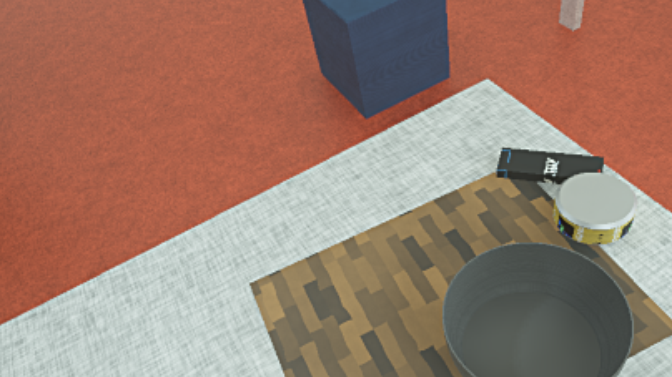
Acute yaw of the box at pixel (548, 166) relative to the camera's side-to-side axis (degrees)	20
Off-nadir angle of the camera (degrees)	45
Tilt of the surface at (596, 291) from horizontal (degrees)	79
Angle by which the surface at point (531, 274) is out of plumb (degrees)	19
